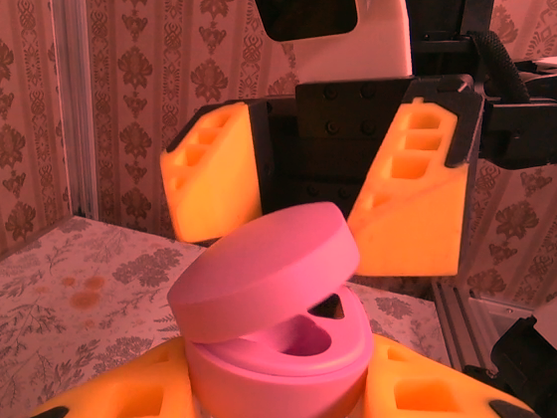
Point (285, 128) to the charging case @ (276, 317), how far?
Around 13.6 centimetres.
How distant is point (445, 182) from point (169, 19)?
Somewhere around 67.0 centimetres.
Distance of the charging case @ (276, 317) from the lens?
It's about 6.7 centimetres away.
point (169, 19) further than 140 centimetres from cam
nope
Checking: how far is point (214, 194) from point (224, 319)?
Looks like 8.1 centimetres.
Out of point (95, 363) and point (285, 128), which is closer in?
Point (285, 128) is nearer.
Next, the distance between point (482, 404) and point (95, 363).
49.5 centimetres or so.
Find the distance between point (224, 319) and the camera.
Close to 6.7 centimetres.
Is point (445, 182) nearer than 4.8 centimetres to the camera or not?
nope
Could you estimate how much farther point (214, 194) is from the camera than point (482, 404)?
My estimate is 8.1 centimetres.
